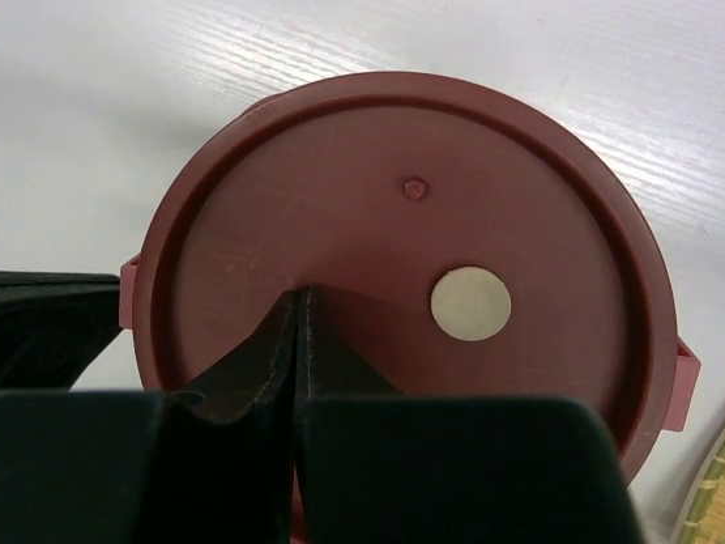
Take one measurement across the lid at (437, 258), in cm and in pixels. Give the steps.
Physical span ≈ 13.5 cm
Edge pixels: (160, 206), (672, 303)
Span in the image = √((672 − 160)² + (303 − 206)²) = 521 px
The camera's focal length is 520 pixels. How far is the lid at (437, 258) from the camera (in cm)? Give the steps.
Depth = focal length × physical span ÷ span in the image = 520 × 13.5 ÷ 521 = 13.5 cm
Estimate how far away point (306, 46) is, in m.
0.288
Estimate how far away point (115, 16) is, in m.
0.306
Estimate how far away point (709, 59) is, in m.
0.252
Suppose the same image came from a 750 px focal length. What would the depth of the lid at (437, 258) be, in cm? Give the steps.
Depth = focal length × physical span ÷ span in the image = 750 × 13.5 ÷ 521 = 19.4 cm
